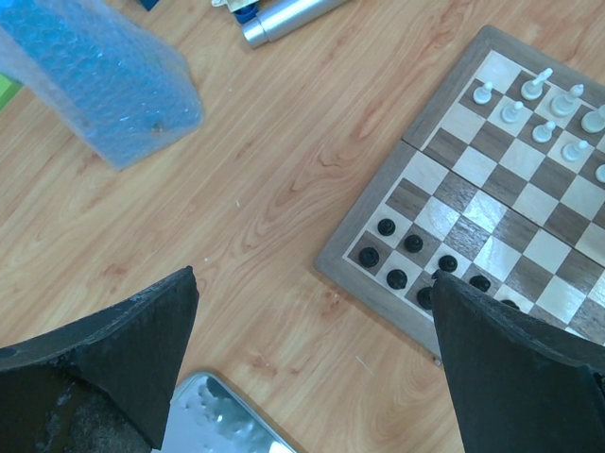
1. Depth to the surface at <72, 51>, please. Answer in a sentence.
The range from the camera to the surface at <72, 51> is 29.4 cm.
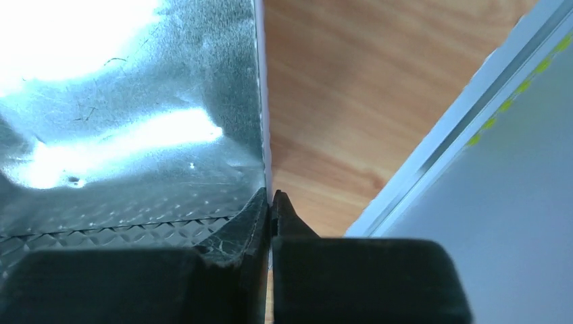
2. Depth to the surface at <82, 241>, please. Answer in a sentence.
The range from the camera to the surface at <82, 241> is 17.2 cm.
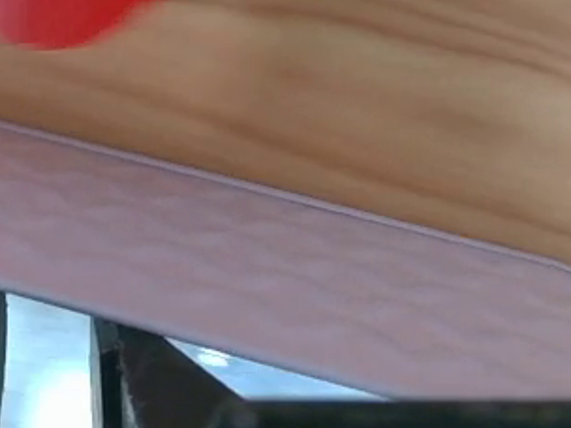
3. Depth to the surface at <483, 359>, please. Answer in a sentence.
The range from the camera to the surface at <483, 359> is 12.8 cm.
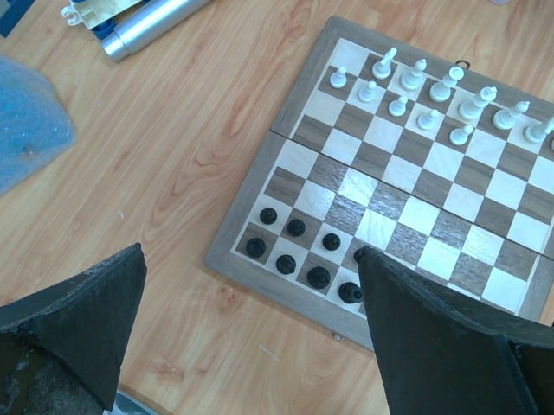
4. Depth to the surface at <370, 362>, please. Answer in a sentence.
The range from the camera to the surface at <370, 362> is 35.1 cm.
